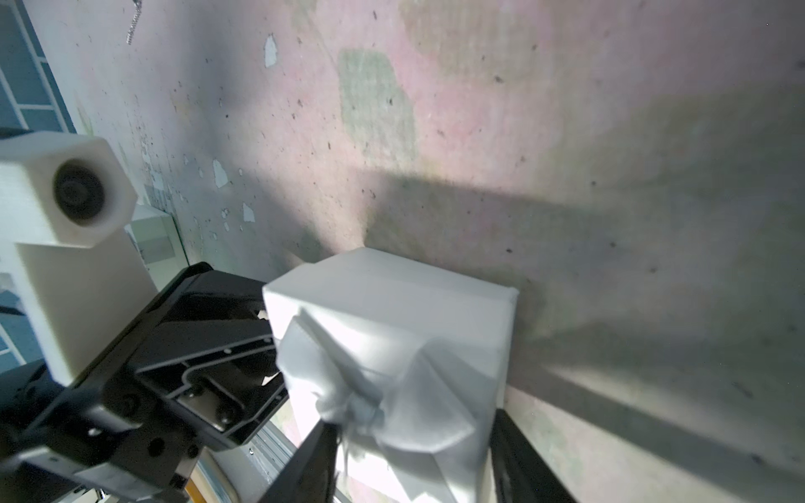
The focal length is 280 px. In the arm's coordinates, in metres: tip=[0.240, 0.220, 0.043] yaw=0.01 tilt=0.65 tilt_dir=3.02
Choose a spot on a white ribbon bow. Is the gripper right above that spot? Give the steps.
White ribbon bow: pixel (425, 405)
Going straight down, the gripper lands at: (408, 422)
Gap right in the picture ≈ 0.013 m
Gap up in the picture ≈ 0.024 m
Picture right, in the arm's axes = (cos(yaw), sin(yaw)) = (cos(0.01), sin(0.01)) = (1.000, 0.010)
Picture up, in the arm's axes = (-sin(yaw), cos(yaw)) = (-0.010, 1.000)
Move = gap right × picture right + gap up × picture up = 0.013 × (1.000, 0.010) + 0.024 × (-0.010, 1.000) = (0.013, 0.024) m
Goal = tip + move = (0.240, 0.220) + (0.013, 0.024) = (0.253, 0.244) m
Distance to move = √(0.013² + 0.024²) = 0.027 m
Lined up (within 0.02 m)? 0.027 ≥ 0.02, so no
